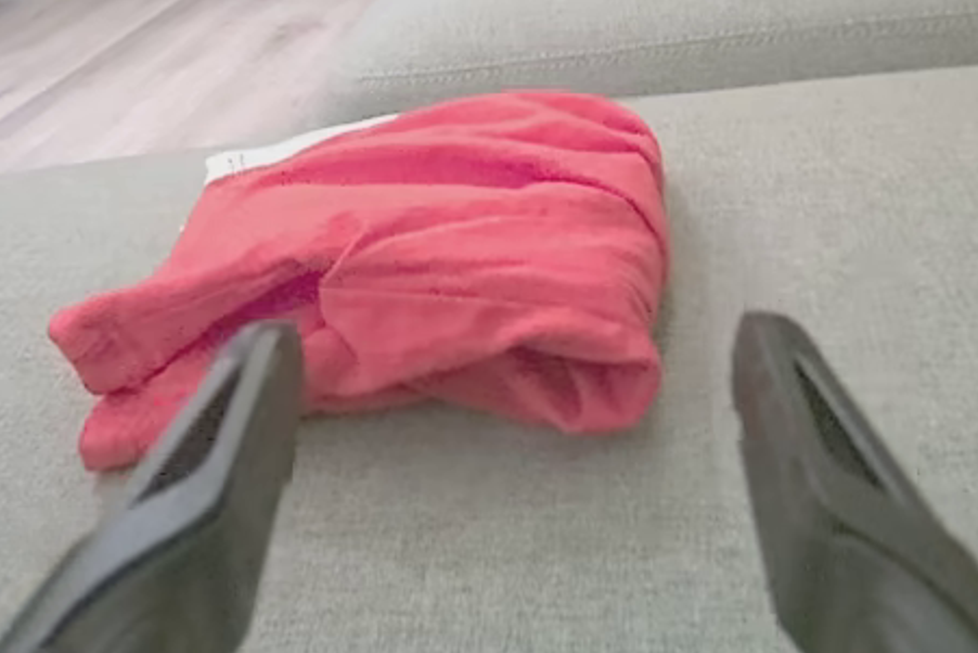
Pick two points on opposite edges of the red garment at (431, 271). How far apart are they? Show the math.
Real size ≈ 14.8 cm
Edges: (98, 296), (667, 254)
Size in pixels = √((667 - 98)² + (296 - 254)²) = 571 px
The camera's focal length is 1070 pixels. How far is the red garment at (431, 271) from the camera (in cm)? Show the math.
Depth = focal length · real size / size in pixels = 1070 · 14.8 / 571 = 27.7 cm
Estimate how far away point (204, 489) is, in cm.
8.5
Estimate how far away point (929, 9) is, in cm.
67.3
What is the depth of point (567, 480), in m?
0.26
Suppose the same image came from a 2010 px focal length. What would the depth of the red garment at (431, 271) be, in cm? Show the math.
Depth = focal length · real size / size in pixels = 2010 · 14.8 / 571 = 52.1 cm
